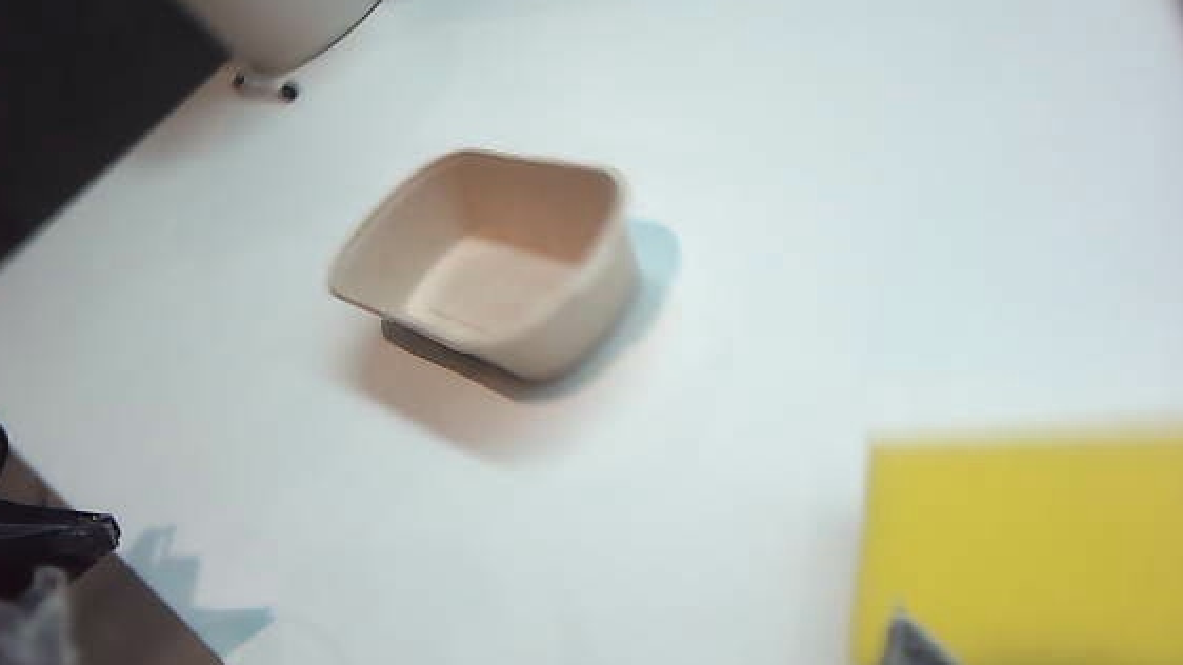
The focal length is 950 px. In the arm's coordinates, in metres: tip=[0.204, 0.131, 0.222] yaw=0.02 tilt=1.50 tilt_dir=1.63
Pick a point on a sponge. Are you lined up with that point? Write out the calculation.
Sponge: at (1053, 556)
Spot straight below the gripper: below the picture
Gap right in the picture: about 0.053 m
Gap up in the picture: about 0.097 m
Picture right, in the arm's axes = (cos(yaw), sin(yaw)) = (cos(0.02), sin(0.02)) = (1.000, 0.020)
Picture up, in the arm's axes = (-sin(yaw), cos(yaw)) = (-0.020, 1.000)
Move = gap right * picture right + gap up * picture up = 0.053 * (1.000, 0.020) + 0.097 * (-0.020, 1.000) = (0.051, 0.098) m
New position = tip + move = (0.204, 0.131) + (0.051, 0.098) = (0.255, 0.229) m
Length of the move = sqrt(0.051^2 + 0.098^2) = 0.110 m
Lined up (within 0.02 m)? 0.110 >= 0.02, so no
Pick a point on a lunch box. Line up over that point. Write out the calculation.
Lunch box: at (590, 190)
Spot straight below the gripper: below the picture
Gap right in the picture: about -0.068 m
Gap up in the picture: about 0.340 m
Picture right, in the arm's axes = (cos(yaw), sin(yaw)) = (cos(0.02), sin(0.02)) = (1.000, 0.020)
Picture up, in the arm's axes = (-sin(yaw), cos(yaw)) = (-0.020, 1.000)
Move = gap right * picture right + gap up * picture up = -0.068 * (1.000, 0.020) + 0.340 * (-0.020, 1.000) = (-0.075, 0.339) m
New position = tip + move = (0.204, 0.131) + (-0.075, 0.339) = (0.129, 0.470) m
Length of the move = sqrt((-0.075)^2 + 0.339^2) = 0.347 m
Lined up before moving (within 0.02 m)? 0.347 >= 0.02, so no
